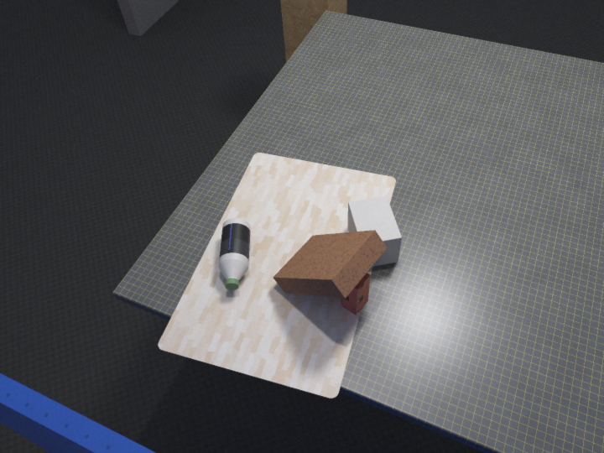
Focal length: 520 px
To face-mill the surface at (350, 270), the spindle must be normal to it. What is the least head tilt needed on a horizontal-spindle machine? 42°
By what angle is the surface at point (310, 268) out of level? 42°
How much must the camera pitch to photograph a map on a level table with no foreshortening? 38°
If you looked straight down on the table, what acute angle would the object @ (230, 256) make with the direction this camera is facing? 3°
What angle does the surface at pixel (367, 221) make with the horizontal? 0°
